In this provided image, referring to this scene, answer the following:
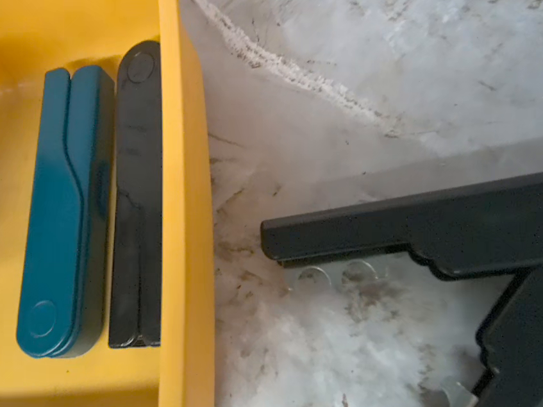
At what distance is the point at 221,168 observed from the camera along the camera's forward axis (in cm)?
22.2

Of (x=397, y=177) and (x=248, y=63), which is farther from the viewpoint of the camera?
(x=248, y=63)

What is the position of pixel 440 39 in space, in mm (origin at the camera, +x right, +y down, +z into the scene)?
(80, -74, 212)

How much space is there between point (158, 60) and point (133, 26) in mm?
40

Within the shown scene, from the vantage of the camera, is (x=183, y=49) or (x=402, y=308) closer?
(x=183, y=49)

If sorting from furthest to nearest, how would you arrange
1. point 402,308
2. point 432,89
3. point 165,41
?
point 432,89 → point 402,308 → point 165,41

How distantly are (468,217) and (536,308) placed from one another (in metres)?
0.035

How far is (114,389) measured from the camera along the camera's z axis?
0.202 m

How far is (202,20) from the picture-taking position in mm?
251

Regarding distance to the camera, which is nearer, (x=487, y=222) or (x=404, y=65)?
(x=487, y=222)

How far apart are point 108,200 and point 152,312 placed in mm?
67

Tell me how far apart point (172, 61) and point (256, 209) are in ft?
0.267

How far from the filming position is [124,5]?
0.723 feet

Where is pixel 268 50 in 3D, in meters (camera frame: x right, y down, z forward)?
(-0.002, -0.078, 0.234)

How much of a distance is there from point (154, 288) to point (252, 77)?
0.381 feet

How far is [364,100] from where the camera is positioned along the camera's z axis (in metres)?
0.213

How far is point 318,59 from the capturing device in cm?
22.5

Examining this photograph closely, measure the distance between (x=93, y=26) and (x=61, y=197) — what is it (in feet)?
0.310

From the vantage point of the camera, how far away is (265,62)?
23.2cm

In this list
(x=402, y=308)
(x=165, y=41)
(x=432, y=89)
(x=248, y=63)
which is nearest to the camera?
(x=165, y=41)

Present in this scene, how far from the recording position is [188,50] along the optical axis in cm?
17.2

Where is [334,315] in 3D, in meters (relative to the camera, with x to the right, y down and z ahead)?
(0.027, 0.045, 0.191)

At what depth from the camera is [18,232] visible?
0.779 ft
